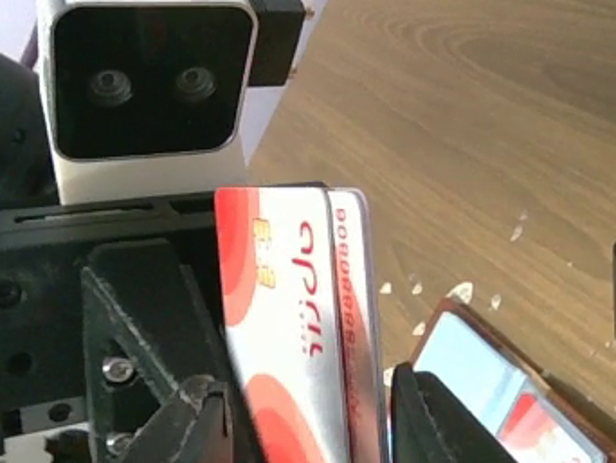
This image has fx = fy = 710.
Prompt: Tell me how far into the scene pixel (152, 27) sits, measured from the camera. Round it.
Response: 6 inches

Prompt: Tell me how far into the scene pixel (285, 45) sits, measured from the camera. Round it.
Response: 6 inches

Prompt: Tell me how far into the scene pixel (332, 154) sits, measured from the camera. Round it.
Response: 24 inches

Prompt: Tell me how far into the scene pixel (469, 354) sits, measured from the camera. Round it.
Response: 15 inches

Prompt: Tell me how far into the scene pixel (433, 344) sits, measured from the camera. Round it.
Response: 16 inches

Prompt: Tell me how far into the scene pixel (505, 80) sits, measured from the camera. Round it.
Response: 17 inches

